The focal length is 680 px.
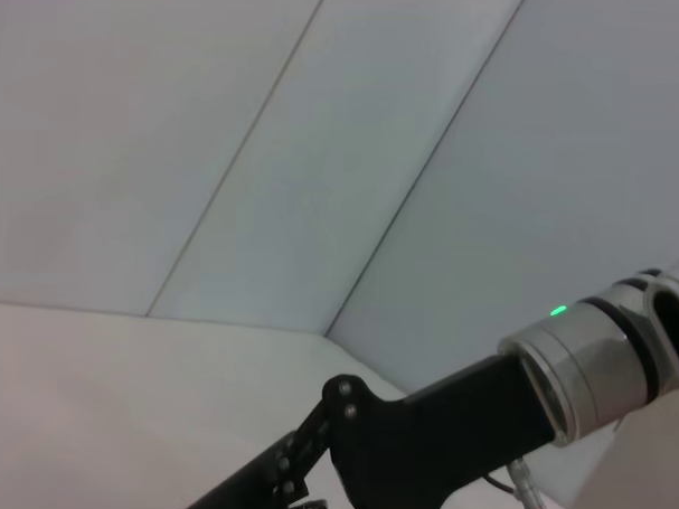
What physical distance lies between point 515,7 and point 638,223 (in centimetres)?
33.1

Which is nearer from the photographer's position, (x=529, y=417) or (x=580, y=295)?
(x=529, y=417)

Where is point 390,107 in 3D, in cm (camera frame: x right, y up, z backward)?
(6.1, 17.3, -80.5)

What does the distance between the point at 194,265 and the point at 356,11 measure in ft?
0.96

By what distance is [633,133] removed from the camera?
2.780 ft

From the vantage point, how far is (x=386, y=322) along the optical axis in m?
0.96

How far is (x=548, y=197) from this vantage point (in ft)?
2.91

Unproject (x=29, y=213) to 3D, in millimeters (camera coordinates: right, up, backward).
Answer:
(-220, 29, -488)

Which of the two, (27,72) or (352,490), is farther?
(27,72)

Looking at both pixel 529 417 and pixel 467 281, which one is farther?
pixel 467 281

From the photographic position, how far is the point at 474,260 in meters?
0.92

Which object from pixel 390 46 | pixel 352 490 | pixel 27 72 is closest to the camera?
pixel 352 490

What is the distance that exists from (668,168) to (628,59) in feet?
0.48

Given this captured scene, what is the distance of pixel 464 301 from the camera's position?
0.92 m

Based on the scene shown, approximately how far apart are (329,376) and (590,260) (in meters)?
0.36

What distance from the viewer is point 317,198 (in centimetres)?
78.2

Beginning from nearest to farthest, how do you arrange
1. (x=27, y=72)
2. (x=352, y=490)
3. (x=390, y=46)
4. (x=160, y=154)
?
1. (x=352, y=490)
2. (x=27, y=72)
3. (x=160, y=154)
4. (x=390, y=46)

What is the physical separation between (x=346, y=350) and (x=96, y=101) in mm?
586

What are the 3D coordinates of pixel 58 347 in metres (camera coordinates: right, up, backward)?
(-0.206, -0.068, -0.502)

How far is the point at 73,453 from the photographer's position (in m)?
0.39

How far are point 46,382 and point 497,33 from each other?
0.73 metres

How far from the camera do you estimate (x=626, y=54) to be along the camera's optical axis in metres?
0.86

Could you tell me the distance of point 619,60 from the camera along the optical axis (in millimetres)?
860
